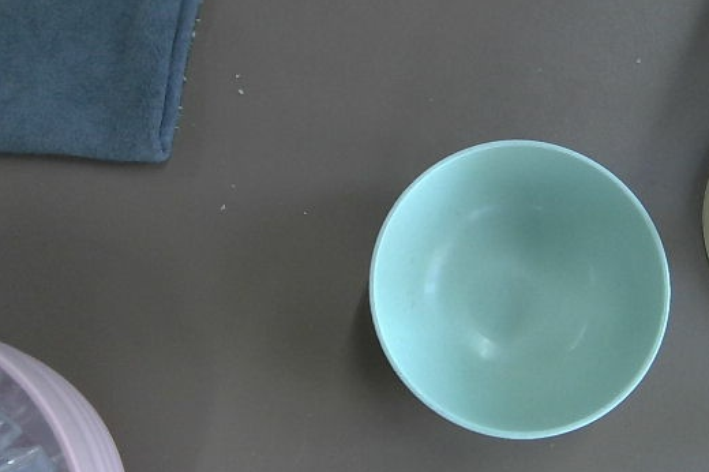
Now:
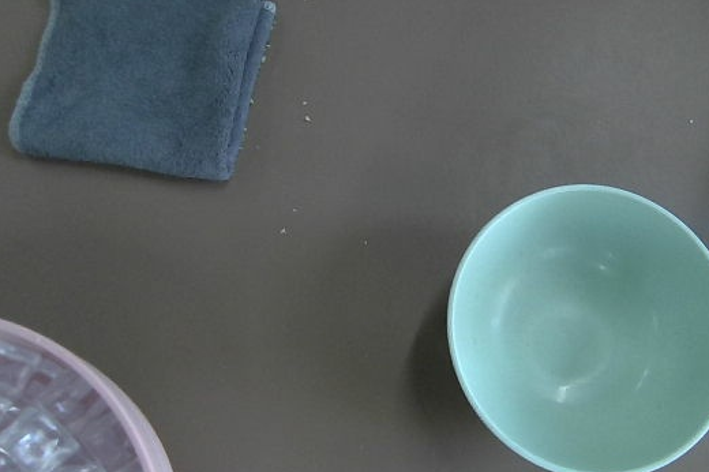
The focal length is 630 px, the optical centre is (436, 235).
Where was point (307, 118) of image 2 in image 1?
[240, 91]
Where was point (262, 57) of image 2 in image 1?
[192, 33]
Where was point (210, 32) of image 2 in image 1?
[136, 11]
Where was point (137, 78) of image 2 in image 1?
[69, 65]
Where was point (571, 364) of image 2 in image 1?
[515, 322]
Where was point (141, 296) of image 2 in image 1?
[91, 281]
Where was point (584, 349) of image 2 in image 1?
[527, 306]
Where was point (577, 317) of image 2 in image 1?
[519, 274]
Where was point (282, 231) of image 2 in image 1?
[223, 207]
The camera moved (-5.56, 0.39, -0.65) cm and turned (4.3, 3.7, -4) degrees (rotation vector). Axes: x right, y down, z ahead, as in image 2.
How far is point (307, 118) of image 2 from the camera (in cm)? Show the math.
In image 1: (240, 91)
Lens distortion: small
Corrected for the turn = (240, 91) rotated by (-4.3, -3.7, 4) degrees = (207, 123)
Parallax in x = 207 - 307 = -100 px
Pixels from centre = 207 - 436 = -229 px
Depth = (focal length · move right - pixels from centre · move ahead) / parallax = (630 · (-5.56) - (-229) · (-0.65)) / (-100) = (-3502.8 - 148.85) / (-100) = -3651.65 / (-100) = 36.5 cm
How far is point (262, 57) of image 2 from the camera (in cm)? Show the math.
In image 1: (192, 33)
Lens distortion: small
Corrected for the turn = (192, 33) rotated by (-4.3, -3.7, 4) degrees = (163, 62)
Parallax in x = 163 - 262 = -99 px
Pixels from centre = 163 - 436 = -273 px
Depth = (focal length · move right - pixels from centre · move ahead) / parallax = (630 · (-5.56) - (-273) · (-0.65)) / (-99) = (-3502.8 - 177.45) / (-99) = -3680.25 / (-99) = 37.2 cm
